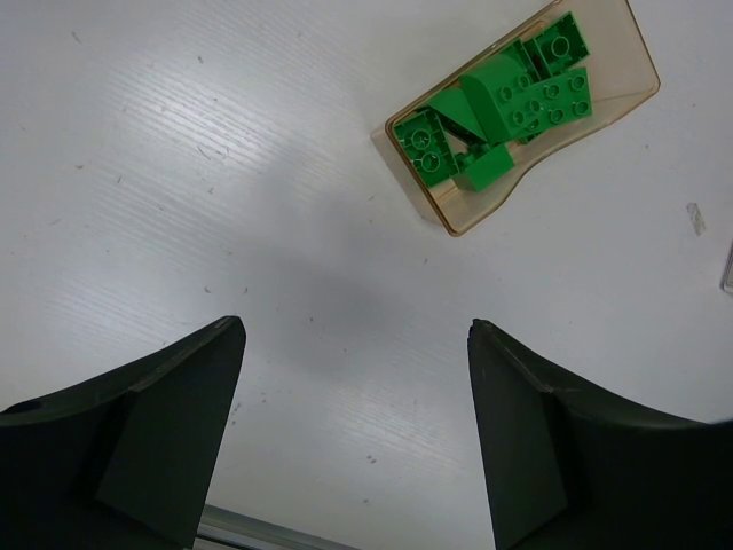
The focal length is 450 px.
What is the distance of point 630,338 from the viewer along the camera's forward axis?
0.39m

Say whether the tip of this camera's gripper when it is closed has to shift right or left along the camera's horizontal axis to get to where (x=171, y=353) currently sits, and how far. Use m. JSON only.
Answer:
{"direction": "left", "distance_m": 0.041}

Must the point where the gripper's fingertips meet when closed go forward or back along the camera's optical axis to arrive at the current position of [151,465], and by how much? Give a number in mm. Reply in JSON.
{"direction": "back", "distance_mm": 58}

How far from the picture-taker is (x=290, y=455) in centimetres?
35.4

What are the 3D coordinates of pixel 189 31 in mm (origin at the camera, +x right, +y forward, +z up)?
(-109, 274, 153)

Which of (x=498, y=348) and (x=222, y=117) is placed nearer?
(x=498, y=348)

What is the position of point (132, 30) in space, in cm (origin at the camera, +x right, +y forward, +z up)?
(-14.2, 26.9, 15.0)

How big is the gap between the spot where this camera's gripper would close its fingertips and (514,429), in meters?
0.07

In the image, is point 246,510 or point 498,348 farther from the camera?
point 246,510

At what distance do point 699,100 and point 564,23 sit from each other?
0.468ft

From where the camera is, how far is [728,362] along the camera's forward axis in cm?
41.6

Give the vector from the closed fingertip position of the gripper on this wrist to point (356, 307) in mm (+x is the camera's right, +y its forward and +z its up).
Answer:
(-1, 186, -5)

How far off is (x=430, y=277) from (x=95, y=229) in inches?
9.14

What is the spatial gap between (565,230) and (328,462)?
0.26 metres

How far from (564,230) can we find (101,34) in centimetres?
34.4

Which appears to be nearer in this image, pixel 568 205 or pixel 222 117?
pixel 222 117

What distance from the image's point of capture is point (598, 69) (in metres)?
0.30

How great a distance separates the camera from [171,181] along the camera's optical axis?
0.959 feet

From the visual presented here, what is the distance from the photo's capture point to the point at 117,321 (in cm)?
30.6

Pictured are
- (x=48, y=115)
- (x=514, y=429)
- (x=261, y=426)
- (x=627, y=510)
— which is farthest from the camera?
(x=261, y=426)

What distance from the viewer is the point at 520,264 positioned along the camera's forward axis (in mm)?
352

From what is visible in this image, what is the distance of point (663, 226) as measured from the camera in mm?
369

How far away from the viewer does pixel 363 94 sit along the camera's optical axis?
302 millimetres

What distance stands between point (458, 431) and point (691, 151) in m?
0.29

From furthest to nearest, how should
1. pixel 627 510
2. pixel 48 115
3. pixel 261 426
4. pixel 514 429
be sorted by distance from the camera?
pixel 261 426 > pixel 48 115 > pixel 514 429 > pixel 627 510

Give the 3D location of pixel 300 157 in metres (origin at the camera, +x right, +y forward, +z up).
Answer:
(-0.045, 0.304, 0.082)

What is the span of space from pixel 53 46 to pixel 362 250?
22.6 centimetres
